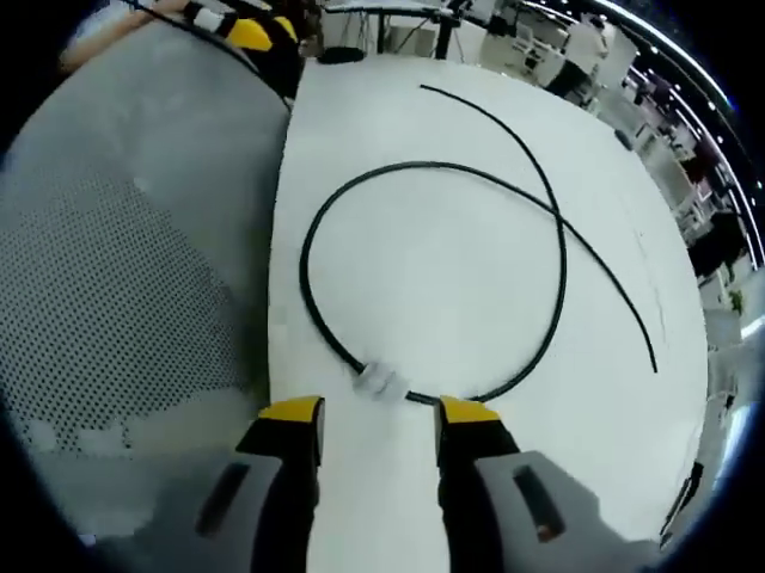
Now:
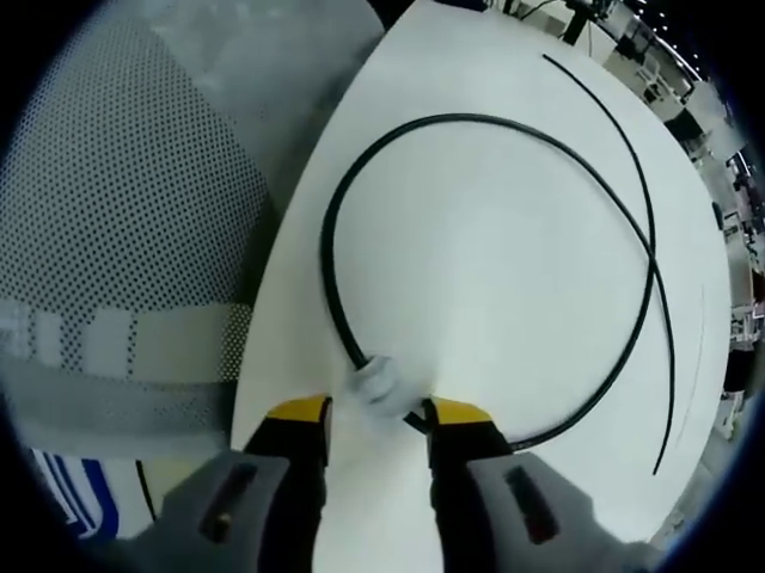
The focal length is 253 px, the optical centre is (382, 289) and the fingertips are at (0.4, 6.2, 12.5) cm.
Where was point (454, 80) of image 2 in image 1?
[360, 139]
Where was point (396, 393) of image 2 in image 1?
[388, 381]
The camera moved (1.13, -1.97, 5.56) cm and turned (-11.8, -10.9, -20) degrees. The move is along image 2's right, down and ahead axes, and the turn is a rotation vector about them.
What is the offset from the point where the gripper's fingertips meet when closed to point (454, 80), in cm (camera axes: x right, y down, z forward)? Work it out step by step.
Same point in image 1: (360, 139)
Lens distortion: too large to triangulate
Depth ≈ 15.7 cm
Right of the camera ≈ 6.3 cm
Down from the camera ≈ -18.3 cm
Offset = (right, down, depth) - fingertips = (6.3, -18.3, 15.7) - (0.4, 6.2, 12.5) = (5.9, -24.5, 3.2) cm
Between the fingers? no
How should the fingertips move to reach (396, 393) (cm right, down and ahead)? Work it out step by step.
Same point in image 1: (388, 381)
Lens distortion: small
Without the rotation = (388, 381) rotated by (11.8, 10.9, 20) degrees = (412, 332)
Shift in y = 332 - 393 = -61 px
Pixels from centre = 332 - 289 = 43 px
Depth = (focal length * move down - pixels from centre * move ahead) / shift = (253 * (-1.97) - 43 * 5.56) / (-61) = (-498.41 - 239.08) / (-61) = -737.49 / (-61) = 12.1 cm
Right of the camera ≈ 0.7 cm
Down from the camera ≈ 5.3 cm
Offset = (right, down, depth) - fingertips = (0.7, 5.3, 12.1) - (0.4, 6.2, 12.5) = (0.3, -0.9, -0.4) cm
Between the fingers? yes
